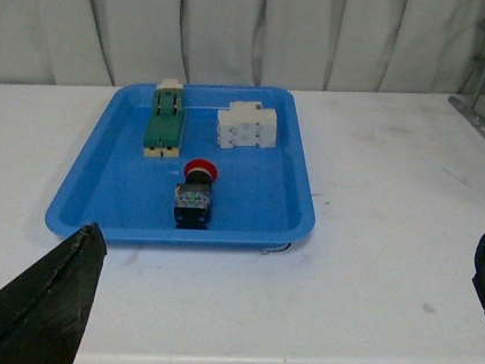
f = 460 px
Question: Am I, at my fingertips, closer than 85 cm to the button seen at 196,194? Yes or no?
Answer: yes

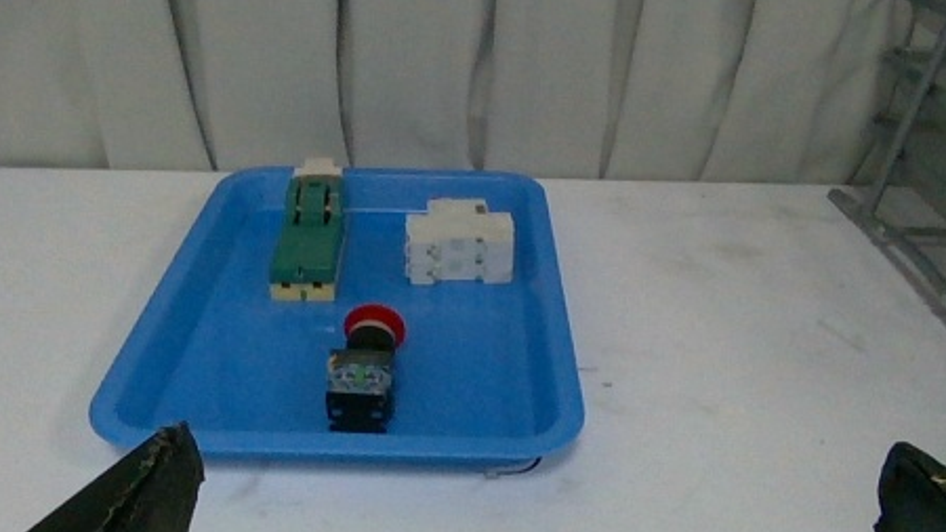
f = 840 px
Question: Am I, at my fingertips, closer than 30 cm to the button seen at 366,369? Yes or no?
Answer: no

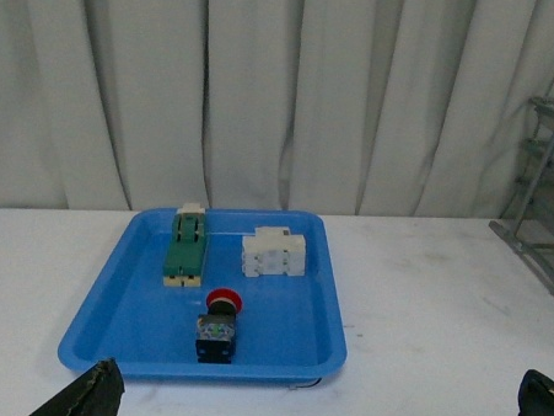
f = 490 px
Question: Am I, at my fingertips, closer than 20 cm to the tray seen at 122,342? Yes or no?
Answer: no

